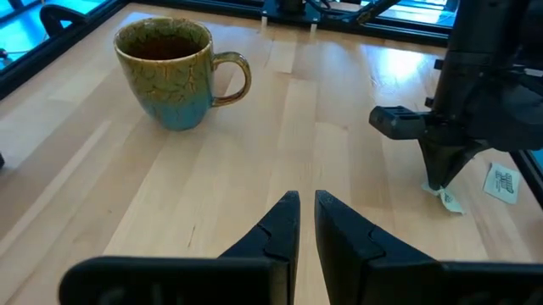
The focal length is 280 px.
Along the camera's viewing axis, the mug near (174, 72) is 27.6 centimetres out.
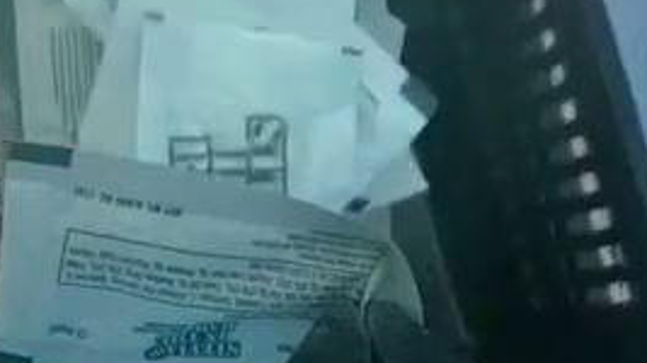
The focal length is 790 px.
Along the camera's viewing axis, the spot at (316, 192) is 12.1 centimetres out.
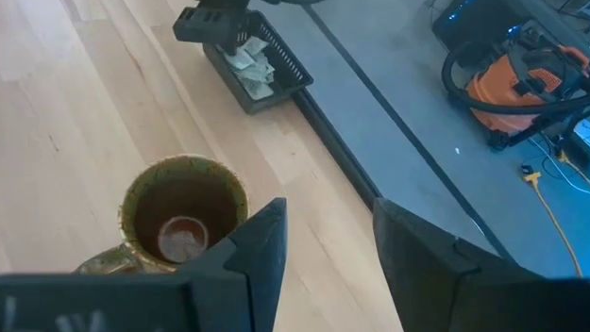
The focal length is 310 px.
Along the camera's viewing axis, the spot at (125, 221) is 23.1 centimetres out.
